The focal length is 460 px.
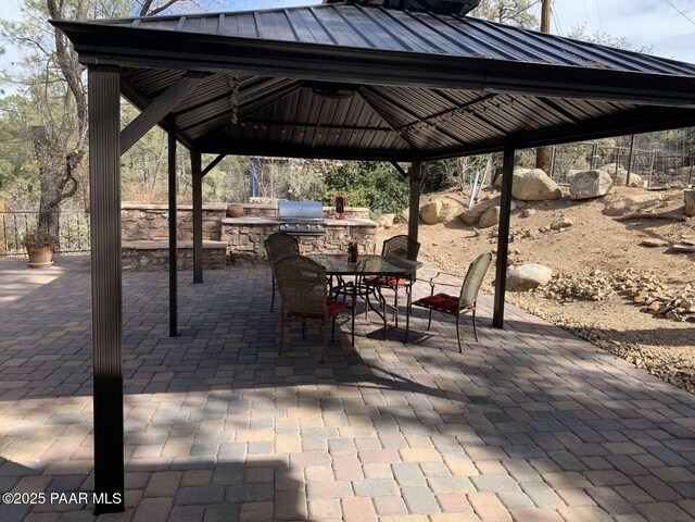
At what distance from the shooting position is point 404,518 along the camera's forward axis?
6.78ft

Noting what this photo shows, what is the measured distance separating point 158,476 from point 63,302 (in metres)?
4.51

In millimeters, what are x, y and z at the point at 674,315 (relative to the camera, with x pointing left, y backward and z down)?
(-3792, -5375, 635)

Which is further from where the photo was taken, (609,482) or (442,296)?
(442,296)

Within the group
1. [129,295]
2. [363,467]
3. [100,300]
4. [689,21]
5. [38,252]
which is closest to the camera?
[100,300]

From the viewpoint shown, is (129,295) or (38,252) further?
(38,252)

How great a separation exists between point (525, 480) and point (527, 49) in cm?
252

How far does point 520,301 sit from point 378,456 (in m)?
4.80

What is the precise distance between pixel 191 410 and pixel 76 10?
11.9 meters

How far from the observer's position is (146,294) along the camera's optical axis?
6516 millimetres

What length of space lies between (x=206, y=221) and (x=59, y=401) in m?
7.19

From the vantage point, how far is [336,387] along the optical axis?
3.50m

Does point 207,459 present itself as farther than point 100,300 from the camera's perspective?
Yes

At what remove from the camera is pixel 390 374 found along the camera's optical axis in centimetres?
379

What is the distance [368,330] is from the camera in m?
5.08

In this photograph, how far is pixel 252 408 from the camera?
3109 millimetres

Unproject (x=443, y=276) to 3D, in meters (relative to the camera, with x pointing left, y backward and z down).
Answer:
(-1.81, -8.73, 0.30)

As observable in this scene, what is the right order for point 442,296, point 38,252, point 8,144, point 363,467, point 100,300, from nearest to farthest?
point 100,300 < point 363,467 < point 442,296 < point 38,252 < point 8,144

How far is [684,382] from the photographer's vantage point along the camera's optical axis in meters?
3.78

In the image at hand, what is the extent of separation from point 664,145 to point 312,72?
58.4 ft

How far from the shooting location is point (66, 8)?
38.6ft

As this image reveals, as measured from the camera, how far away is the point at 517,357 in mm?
4289

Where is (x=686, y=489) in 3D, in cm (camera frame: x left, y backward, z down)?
(-172, -235, 116)
